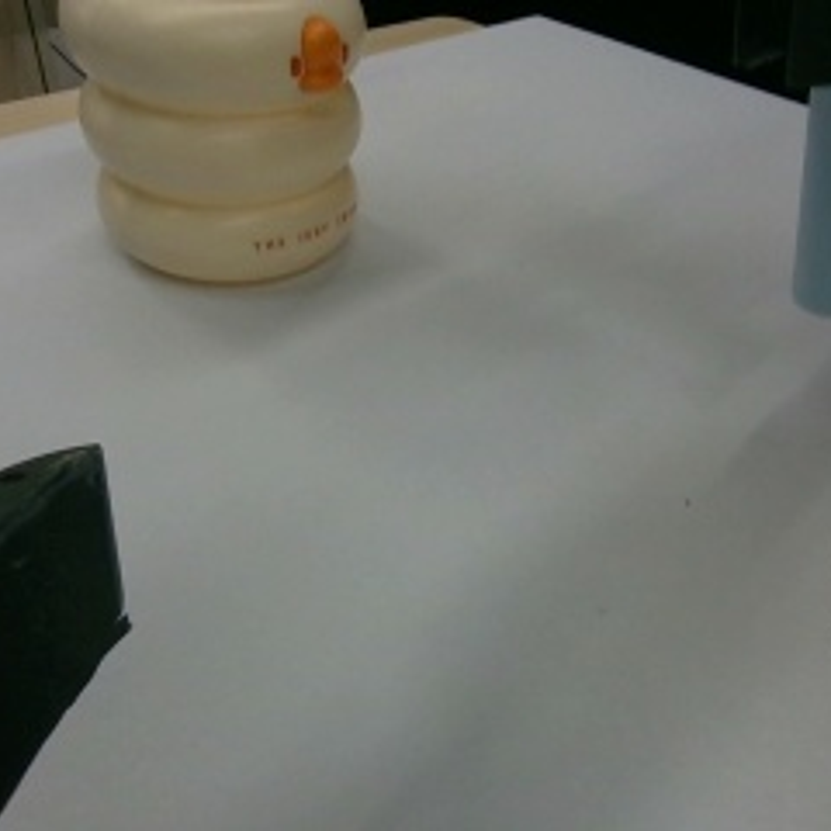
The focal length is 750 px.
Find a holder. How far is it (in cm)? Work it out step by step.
Position in the image: (219, 147)
Edge pixels: (88, 141), (358, 141)
Apparent size = 358 − 88 = 270 px
True size ≈ 9.4 cm
Distance from the camera = focal length × true size / apparent size = 750 × 9.4 / 270 = 26.1 cm
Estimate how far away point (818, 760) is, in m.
0.170
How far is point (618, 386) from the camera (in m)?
0.265
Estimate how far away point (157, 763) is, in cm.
15.5
